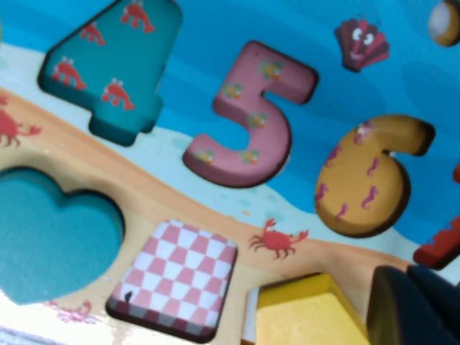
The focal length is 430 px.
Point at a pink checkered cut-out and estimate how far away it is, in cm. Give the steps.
Position in the image: (173, 287)
Edge pixels: (158, 323), (192, 226)
Span in pixels = sqrt((192 - 158)^2 + (323 - 226)^2) = 103 px
Actual span ≈ 3.3 cm
Depth = focal length * actual span / span in pixels = 430 * 3.3 / 103 = 13.8 cm
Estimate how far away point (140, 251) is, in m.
0.123
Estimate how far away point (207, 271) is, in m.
0.131
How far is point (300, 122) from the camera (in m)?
0.120
